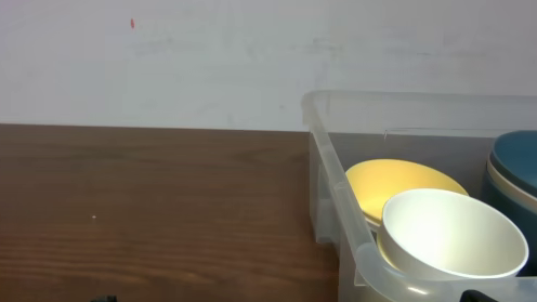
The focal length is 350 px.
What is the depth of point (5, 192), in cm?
42.8
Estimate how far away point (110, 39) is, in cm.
52.5
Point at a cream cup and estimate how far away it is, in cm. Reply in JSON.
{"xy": [452, 243], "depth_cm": 21.3}
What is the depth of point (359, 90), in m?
0.568
